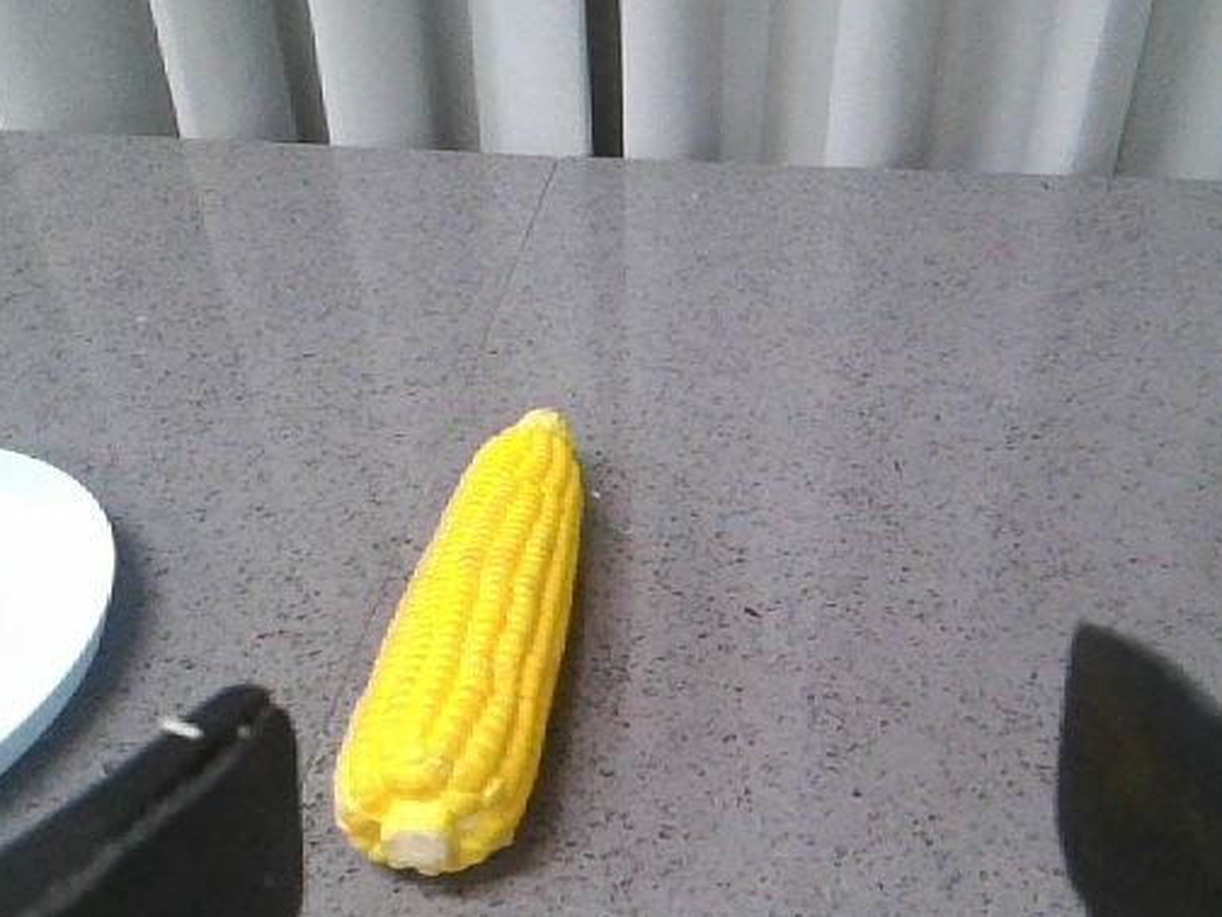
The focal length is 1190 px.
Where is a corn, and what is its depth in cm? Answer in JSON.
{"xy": [442, 748], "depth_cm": 28.9}
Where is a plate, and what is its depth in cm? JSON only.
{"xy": [6, 554], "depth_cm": 40.2}
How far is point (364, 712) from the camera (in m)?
0.31
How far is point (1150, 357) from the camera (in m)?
0.52
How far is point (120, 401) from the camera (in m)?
0.49
